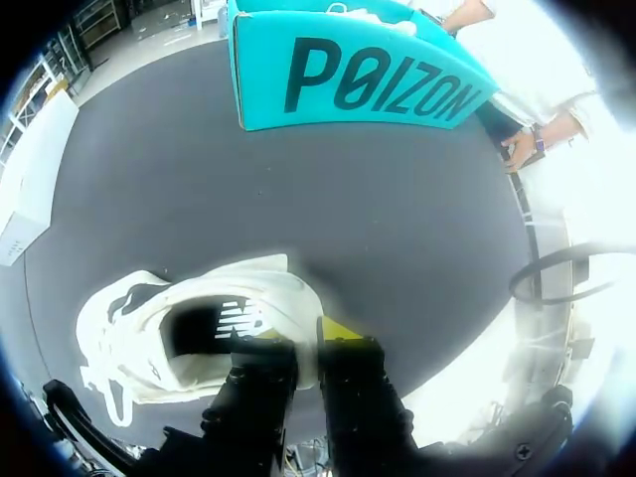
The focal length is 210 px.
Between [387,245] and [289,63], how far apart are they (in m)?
0.224

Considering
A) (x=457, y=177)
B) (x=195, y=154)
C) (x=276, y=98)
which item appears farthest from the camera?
(x=457, y=177)

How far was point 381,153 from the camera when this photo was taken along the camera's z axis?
0.851ft

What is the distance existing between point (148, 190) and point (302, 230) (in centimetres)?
19.7

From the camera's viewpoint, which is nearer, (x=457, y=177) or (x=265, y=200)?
(x=265, y=200)

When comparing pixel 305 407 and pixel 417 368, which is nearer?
pixel 305 407

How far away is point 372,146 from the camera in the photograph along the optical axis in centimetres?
25.8

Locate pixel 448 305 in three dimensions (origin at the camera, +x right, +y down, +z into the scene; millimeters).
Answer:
(198, 94, 246)

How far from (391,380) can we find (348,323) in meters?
0.110

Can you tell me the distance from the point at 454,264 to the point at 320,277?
0.208 metres

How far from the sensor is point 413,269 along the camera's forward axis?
24.2 centimetres

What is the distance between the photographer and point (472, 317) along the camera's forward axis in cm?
25.5

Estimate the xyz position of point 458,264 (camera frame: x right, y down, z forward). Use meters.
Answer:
(0.223, 0.036, 0.260)

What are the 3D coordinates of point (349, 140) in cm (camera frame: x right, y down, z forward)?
(5.0, -13.3, 25.2)

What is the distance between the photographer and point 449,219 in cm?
26.9

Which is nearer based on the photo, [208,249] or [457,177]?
[208,249]

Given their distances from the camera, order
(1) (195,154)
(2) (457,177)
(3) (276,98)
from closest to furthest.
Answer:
(3) (276,98) → (1) (195,154) → (2) (457,177)

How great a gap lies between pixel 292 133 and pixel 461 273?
0.315 m

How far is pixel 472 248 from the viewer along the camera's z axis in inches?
10.73

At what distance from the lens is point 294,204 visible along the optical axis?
22.4 centimetres

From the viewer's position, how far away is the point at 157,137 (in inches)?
7.98

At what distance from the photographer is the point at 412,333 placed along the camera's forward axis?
0.229 m

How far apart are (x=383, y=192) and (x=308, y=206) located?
0.099 metres
